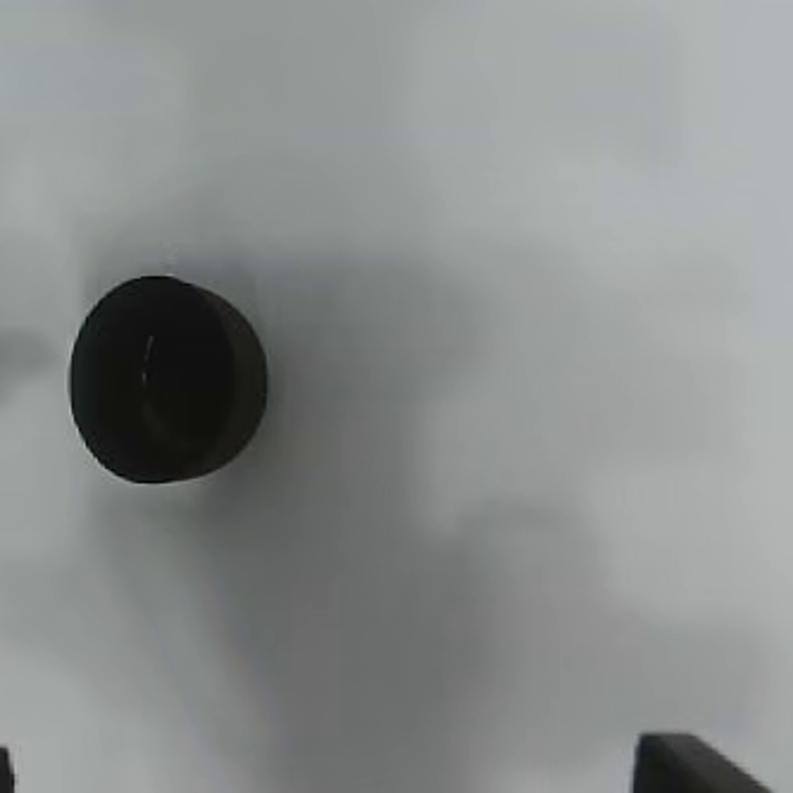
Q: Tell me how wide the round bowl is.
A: 48 millimeters
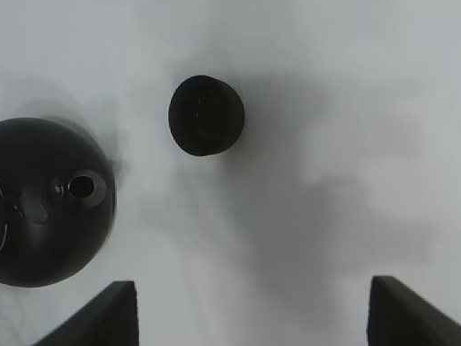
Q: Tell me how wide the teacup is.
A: 49 millimeters
